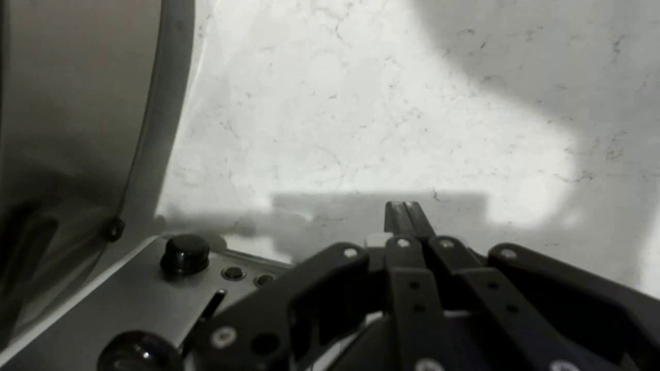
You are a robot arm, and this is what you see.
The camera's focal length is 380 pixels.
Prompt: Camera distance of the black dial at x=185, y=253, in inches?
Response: 9.3 in or so.

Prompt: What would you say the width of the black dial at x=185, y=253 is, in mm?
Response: Best guess: 29 mm.

